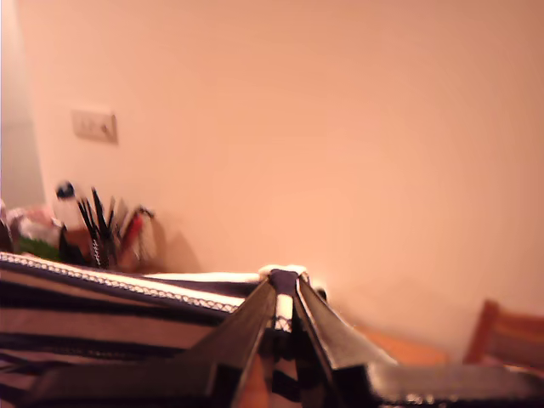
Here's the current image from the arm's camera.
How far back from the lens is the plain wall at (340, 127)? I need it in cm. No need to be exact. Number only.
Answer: 87
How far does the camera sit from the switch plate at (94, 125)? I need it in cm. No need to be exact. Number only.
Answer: 113
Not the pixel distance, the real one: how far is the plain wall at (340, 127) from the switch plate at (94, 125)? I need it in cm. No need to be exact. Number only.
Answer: 72
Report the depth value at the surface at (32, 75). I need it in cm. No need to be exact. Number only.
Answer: 115
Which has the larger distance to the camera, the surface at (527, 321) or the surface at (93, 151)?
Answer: surface at (93, 151)
